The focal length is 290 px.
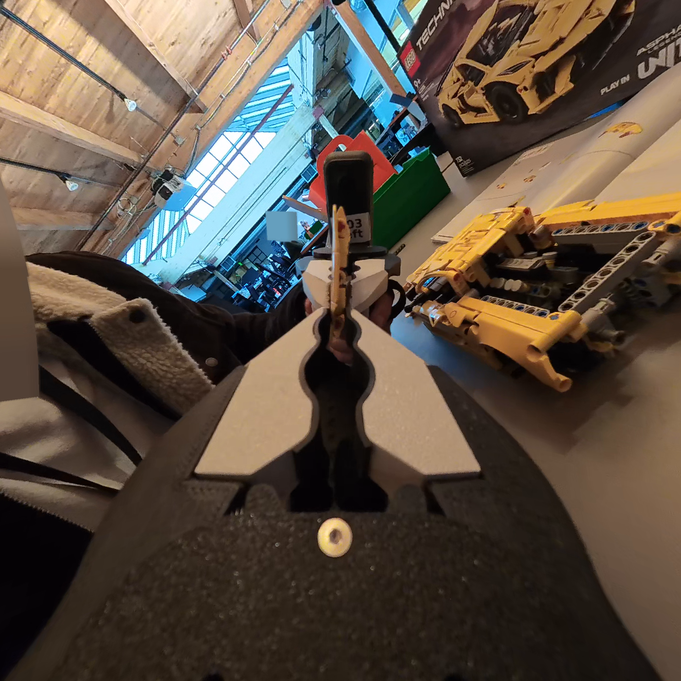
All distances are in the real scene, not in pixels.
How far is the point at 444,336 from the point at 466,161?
20.06 inches

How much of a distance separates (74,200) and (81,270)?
17.178 feet

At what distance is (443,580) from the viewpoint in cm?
4.5

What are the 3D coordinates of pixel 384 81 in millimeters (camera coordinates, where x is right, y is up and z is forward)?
(666, 3945, 4345)

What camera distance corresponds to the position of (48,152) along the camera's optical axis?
3148 millimetres

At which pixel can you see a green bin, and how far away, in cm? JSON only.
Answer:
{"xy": [409, 199], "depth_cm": 62.8}

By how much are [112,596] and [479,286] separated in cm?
24.3

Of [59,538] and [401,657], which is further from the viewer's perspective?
[59,538]

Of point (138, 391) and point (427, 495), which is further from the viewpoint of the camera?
point (138, 391)

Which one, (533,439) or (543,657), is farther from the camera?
(533,439)

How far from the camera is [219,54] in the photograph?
12.782ft

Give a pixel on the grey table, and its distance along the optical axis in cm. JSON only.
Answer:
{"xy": [552, 460], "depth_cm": 14.2}

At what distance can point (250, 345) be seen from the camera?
0.417 meters

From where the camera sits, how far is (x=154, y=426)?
30.3 centimetres

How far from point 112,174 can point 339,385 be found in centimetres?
552.1

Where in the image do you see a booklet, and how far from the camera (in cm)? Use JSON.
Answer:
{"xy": [589, 166], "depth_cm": 25.0}

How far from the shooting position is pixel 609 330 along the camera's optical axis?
0.135 m

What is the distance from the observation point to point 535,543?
0.052 m

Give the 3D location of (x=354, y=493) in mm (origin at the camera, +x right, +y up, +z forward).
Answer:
(10, -109, 204)

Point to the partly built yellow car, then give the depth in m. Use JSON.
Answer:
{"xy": [516, 317], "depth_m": 0.161}

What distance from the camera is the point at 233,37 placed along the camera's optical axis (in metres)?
3.876
